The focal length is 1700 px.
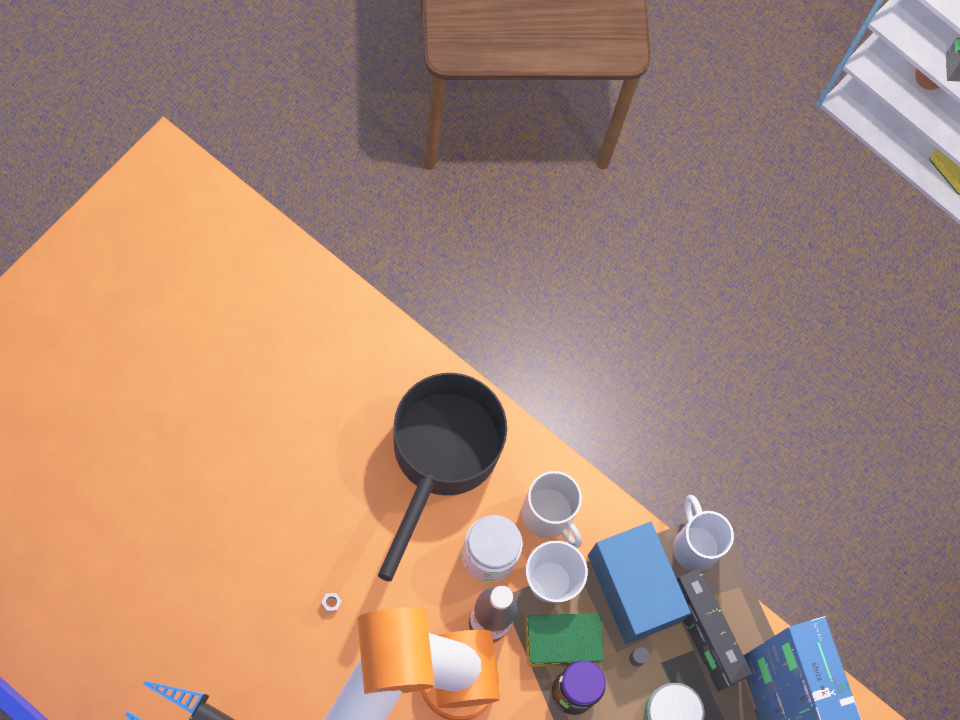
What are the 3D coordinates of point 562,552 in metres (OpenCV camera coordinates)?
(0.123, 0.286, 2.521)

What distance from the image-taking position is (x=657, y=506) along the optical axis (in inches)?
137.43

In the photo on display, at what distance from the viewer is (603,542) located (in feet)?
8.148

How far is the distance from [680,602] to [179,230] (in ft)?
3.200

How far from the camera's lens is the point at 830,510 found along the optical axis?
3.516 metres

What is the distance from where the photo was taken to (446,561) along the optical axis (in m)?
2.558

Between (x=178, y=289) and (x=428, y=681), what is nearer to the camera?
(x=428, y=681)

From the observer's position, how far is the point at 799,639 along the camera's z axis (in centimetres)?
225.7

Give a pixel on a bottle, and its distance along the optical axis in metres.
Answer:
[494, 611], 2.349 metres

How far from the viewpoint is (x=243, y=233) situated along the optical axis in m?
2.695

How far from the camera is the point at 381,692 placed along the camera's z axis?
210.8 centimetres

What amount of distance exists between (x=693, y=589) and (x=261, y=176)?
62.53 inches

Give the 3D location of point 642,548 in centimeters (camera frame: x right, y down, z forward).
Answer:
(23.8, 27.6, 248.5)

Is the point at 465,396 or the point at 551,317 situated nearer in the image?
the point at 465,396

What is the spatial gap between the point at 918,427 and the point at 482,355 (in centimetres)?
93.5

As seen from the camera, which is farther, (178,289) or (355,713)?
(178,289)

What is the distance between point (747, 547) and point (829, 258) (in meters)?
0.676

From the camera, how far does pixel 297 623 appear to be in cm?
251.3

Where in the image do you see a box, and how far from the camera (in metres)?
(712, 633), 2.458 metres
